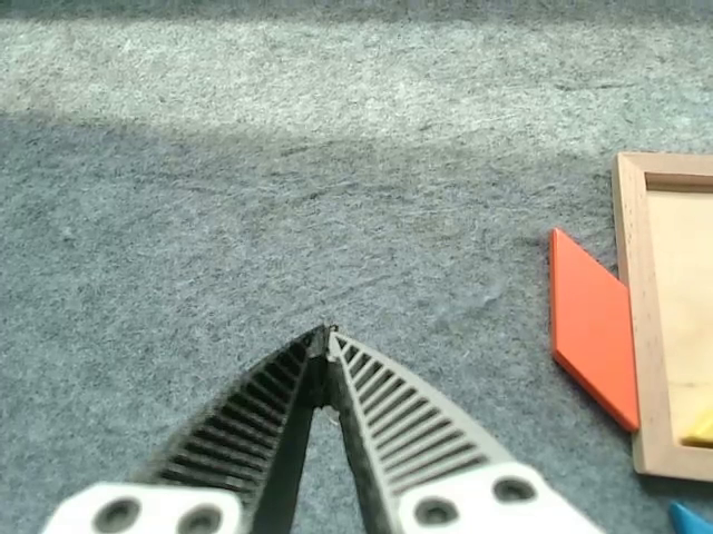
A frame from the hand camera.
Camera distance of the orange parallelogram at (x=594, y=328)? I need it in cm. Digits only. 17.3
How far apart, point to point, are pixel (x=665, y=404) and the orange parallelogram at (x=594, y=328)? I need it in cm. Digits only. 3.1
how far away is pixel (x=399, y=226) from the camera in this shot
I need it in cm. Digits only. 20.6
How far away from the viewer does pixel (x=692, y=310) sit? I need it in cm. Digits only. 17.9
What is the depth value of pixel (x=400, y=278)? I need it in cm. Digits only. 19.7
